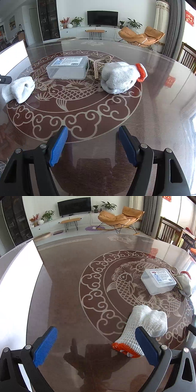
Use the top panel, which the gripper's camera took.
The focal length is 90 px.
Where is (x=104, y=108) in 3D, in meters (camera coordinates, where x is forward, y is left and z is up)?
(0.150, -0.010, -0.016)

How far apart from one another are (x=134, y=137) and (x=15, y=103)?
0.771ft

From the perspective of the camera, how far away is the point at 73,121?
132 mm

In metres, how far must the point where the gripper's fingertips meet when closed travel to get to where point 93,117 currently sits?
0.019

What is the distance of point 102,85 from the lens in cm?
17.7

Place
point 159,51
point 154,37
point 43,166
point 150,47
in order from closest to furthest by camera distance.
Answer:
point 43,166, point 154,37, point 150,47, point 159,51

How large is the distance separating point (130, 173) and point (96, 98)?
0.434 feet

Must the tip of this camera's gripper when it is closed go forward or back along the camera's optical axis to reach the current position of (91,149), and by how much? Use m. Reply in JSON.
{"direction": "back", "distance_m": 0.021}

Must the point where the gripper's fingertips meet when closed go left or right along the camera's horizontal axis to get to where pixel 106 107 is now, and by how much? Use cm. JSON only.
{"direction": "right", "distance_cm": 2.2}

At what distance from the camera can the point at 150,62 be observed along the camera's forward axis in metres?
0.292

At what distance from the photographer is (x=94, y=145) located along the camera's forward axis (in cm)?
11.0

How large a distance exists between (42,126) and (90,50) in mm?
305

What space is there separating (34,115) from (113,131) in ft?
0.449

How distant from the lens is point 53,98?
16.2 centimetres

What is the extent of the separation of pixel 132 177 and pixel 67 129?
109 millimetres

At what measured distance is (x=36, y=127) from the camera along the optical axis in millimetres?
119

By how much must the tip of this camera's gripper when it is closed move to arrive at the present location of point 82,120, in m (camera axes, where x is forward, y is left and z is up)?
(0.008, 0.016, 0.011)

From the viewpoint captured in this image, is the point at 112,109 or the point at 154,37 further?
the point at 154,37

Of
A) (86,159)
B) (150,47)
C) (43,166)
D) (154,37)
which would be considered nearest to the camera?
(43,166)

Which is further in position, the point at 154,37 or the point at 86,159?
the point at 154,37

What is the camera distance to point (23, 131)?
111 millimetres

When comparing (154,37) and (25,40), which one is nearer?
(154,37)

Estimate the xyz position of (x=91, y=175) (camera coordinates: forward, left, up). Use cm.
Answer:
(8.3, 0.6, -9.3)

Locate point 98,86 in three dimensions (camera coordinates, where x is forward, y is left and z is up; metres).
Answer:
(0.185, -0.001, 0.024)

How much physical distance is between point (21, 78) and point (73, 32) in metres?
3.028

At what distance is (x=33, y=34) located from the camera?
111.45 inches

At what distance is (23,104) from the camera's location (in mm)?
148
